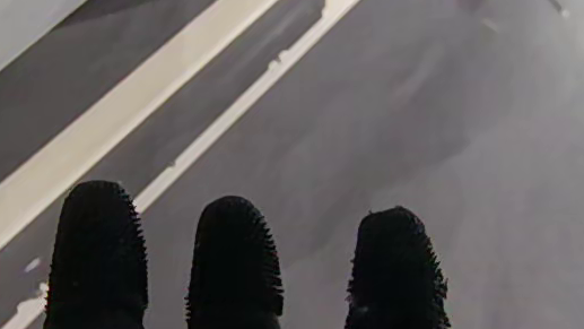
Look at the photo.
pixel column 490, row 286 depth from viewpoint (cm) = 71.6
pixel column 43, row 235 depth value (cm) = 50.5
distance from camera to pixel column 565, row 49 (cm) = 86.5
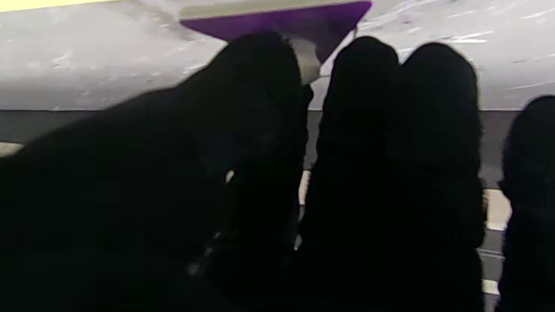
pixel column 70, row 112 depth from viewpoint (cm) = 61.0
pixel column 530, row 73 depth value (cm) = 26.1
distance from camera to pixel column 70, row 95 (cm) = 47.0
